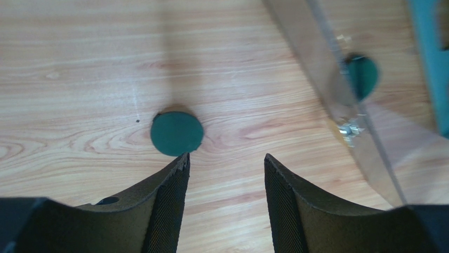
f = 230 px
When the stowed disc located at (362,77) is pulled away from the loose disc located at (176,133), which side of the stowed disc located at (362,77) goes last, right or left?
left
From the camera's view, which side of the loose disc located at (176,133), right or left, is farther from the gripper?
left
